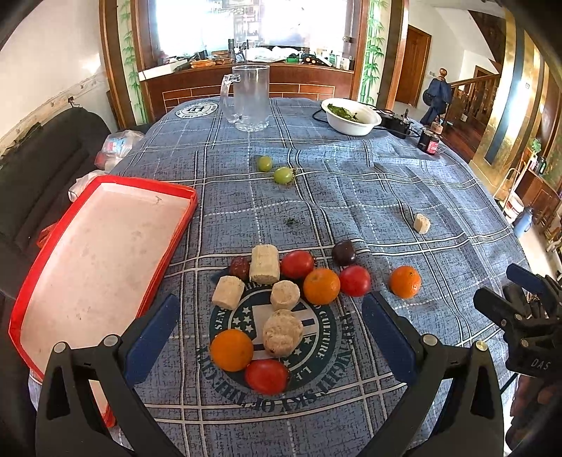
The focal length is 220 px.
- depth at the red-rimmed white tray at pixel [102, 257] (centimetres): 21.6
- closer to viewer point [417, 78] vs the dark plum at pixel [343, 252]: dark plum at pixel [343, 252]
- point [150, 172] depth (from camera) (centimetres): 31.5
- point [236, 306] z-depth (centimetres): 19.0
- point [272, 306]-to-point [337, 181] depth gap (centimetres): 11.7
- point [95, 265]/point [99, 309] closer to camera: point [99, 309]
